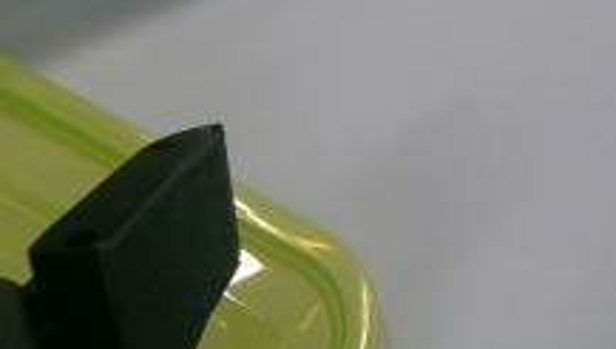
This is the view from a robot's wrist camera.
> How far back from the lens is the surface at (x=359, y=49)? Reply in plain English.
The surface at (x=359, y=49) lies at roughly 21.1 centimeters from the camera.
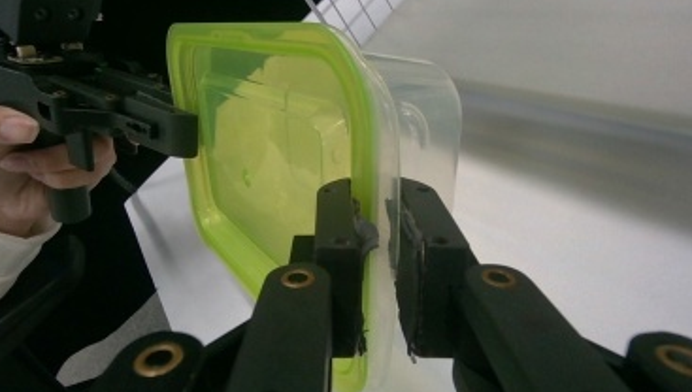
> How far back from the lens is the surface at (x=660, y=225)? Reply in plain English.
The surface at (x=660, y=225) lies at roughly 17.6 centimeters from the camera.
